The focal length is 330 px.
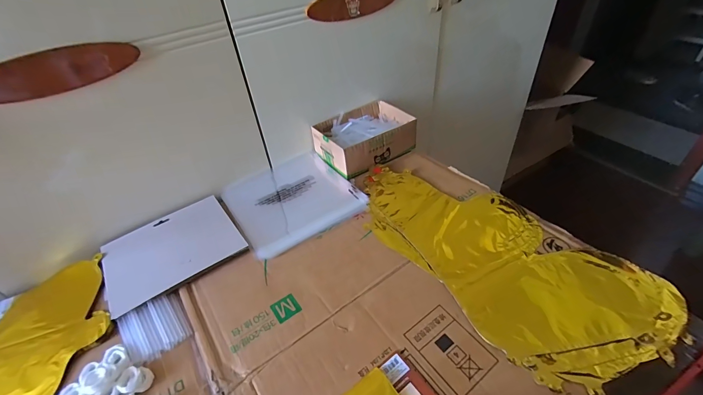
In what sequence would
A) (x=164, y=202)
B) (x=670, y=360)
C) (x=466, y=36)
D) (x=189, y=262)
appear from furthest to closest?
(x=466, y=36), (x=164, y=202), (x=189, y=262), (x=670, y=360)

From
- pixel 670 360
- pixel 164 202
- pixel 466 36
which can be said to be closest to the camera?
pixel 670 360

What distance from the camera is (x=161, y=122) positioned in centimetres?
63.2

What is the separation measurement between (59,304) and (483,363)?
1.920 feet

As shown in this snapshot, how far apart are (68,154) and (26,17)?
0.571 meters

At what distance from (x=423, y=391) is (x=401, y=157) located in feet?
1.472

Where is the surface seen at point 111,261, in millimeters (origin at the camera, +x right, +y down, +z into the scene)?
(-381, 101, 519)

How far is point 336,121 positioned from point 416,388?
1.697 feet

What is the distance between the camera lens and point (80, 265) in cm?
52.6

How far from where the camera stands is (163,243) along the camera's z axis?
53.9 centimetres

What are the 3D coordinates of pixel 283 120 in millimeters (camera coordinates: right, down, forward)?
(-154, -173, 737)

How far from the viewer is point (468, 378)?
1.204ft

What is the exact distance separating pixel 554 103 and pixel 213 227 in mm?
1463

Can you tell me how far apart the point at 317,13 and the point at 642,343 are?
66.8 cm

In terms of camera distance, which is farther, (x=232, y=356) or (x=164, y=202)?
(x=164, y=202)

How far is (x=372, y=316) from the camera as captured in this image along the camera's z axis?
0.424m

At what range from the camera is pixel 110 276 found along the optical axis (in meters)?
0.497

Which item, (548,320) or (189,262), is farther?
(189,262)

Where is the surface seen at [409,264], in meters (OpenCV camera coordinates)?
(0.086, 0.099, 0.480)

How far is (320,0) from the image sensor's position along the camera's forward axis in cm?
57.0

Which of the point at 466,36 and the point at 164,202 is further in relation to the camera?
the point at 466,36

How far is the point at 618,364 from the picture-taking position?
0.371 meters

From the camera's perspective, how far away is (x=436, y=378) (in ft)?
1.208
